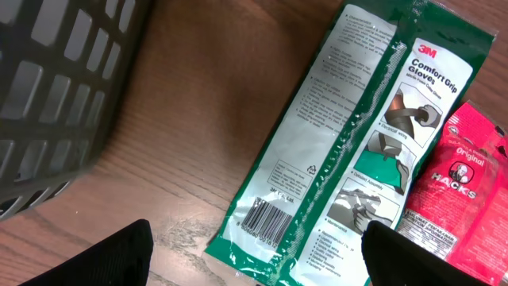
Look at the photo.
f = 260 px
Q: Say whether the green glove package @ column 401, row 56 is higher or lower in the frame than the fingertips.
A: higher
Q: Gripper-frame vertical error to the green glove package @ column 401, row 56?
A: 0.044m up
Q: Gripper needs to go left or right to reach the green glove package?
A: right
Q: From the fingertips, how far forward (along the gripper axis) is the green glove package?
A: 0.164m
